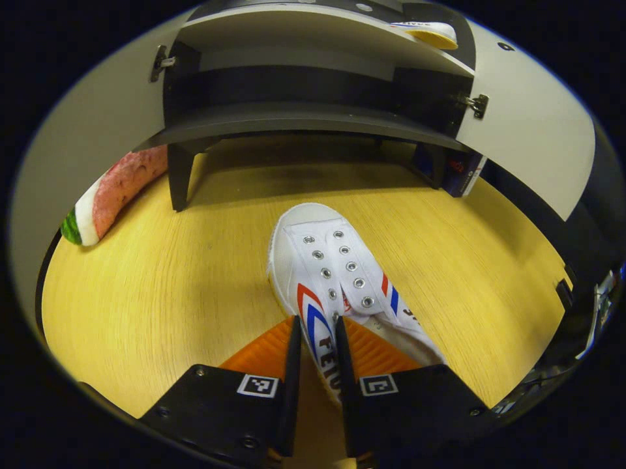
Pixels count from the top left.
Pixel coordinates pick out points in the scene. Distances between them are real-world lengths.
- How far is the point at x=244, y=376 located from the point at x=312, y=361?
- The point at x=312, y=361 lies at a distance from the point at x=244, y=376 of about 73 millimeters.
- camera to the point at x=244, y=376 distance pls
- From the viewpoint of this photo, the point at x=244, y=376 is 65 millimeters away.
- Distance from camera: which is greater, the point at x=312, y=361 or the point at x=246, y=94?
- Of the two, the point at x=312, y=361 and the point at x=246, y=94, the farther is the point at x=246, y=94.
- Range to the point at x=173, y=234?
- The point at x=173, y=234 appears at a camera distance of 201 millimeters.
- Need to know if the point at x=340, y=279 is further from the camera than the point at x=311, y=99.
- No
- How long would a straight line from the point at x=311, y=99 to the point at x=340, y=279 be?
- The distance from the point at x=311, y=99 to the point at x=340, y=279 is 455 millimeters.
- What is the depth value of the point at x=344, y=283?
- Seen from the camera, the point at x=344, y=283 lies at a depth of 152 millimeters.
